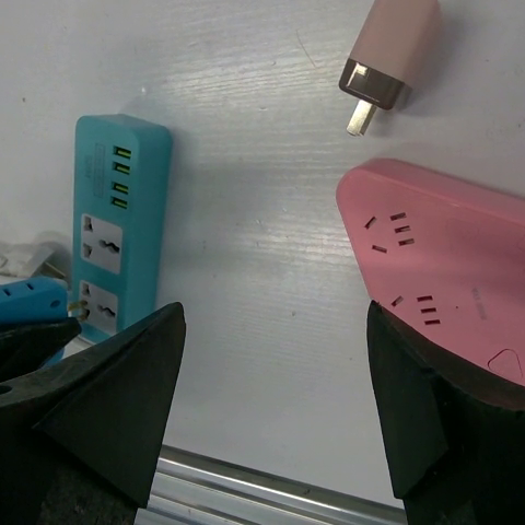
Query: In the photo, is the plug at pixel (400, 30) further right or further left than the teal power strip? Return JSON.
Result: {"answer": "right"}
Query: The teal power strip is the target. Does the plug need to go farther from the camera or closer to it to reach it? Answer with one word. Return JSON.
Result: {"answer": "farther"}
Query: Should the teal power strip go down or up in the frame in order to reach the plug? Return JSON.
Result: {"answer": "up"}
